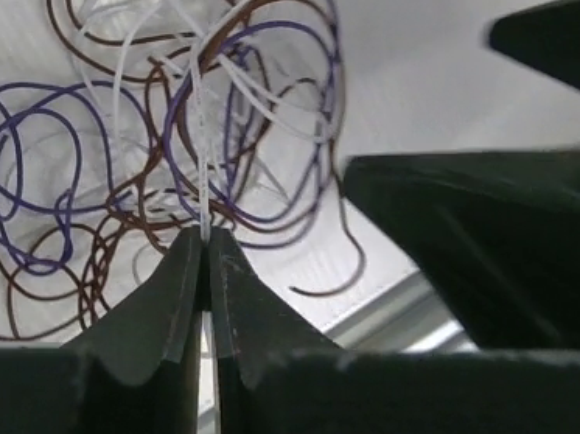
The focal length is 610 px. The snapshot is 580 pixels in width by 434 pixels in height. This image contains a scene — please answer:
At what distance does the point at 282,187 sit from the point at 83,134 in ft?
0.28

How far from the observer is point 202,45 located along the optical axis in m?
0.22

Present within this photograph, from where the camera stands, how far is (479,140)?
286mm

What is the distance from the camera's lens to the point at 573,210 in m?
0.12

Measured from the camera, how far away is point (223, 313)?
0.09m

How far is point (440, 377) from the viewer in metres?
0.03

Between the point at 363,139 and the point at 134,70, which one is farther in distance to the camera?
the point at 363,139

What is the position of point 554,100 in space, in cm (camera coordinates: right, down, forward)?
(11.9, -5.4, 29.4)

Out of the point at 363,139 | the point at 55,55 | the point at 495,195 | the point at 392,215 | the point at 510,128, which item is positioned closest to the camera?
the point at 495,195

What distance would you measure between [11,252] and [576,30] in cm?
21.0

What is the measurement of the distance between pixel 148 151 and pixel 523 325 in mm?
141

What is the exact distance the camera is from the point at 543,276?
0.14 meters

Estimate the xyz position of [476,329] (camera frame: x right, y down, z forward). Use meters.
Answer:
(0.044, 0.027, 0.157)

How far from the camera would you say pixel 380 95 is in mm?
256

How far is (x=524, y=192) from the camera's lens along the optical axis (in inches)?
5.09

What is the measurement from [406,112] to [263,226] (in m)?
0.08

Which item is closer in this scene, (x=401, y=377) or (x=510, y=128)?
(x=401, y=377)

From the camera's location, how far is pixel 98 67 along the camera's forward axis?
20.8cm

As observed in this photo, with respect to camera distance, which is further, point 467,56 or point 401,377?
point 467,56

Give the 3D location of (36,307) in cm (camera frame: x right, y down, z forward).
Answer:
(-10.1, 3.6, 23.1)

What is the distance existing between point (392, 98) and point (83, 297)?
0.15 metres

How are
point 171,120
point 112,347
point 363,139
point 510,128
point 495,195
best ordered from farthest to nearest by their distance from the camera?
point 510,128 > point 363,139 > point 171,120 > point 495,195 > point 112,347
